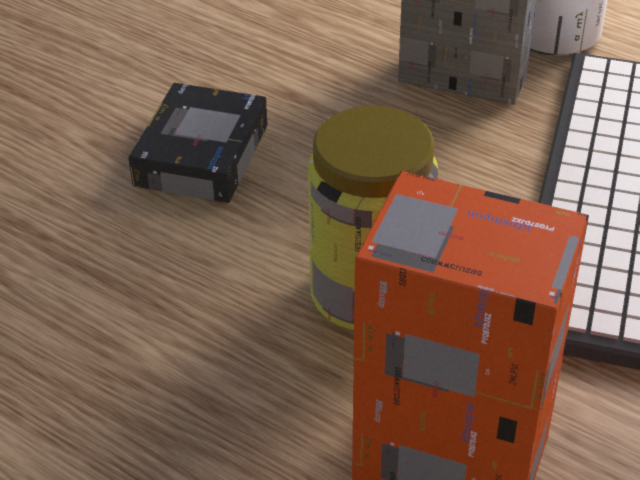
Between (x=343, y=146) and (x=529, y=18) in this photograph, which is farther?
(x=529, y=18)

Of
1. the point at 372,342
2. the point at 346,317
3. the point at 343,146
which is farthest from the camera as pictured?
the point at 346,317

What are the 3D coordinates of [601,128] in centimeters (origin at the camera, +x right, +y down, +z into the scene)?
(19.7, -7.8, 86.6)

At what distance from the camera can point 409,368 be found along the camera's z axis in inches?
23.28

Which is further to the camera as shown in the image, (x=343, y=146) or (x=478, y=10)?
(x=478, y=10)

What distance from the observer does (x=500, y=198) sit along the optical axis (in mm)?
584

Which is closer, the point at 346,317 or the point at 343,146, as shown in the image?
the point at 343,146

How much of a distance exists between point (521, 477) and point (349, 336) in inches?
6.58

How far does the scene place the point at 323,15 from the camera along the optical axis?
100.7 cm

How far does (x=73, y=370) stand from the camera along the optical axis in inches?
28.69

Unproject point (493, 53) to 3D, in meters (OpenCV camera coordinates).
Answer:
(0.125, -0.135, 0.891)

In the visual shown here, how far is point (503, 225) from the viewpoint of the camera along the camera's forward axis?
570mm

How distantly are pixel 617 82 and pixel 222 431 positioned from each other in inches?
16.20

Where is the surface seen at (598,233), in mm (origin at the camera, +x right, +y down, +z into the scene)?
(177, -4, 787)

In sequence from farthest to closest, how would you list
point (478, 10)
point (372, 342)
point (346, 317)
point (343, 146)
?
point (478, 10) > point (346, 317) > point (343, 146) > point (372, 342)

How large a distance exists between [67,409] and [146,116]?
0.277 m

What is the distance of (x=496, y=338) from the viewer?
556 millimetres

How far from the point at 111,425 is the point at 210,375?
65 mm

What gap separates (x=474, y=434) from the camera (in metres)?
0.606

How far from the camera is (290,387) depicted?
28.25 inches

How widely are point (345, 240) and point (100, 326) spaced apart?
168 mm

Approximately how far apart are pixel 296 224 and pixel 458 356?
0.268 metres

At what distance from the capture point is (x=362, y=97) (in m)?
0.924
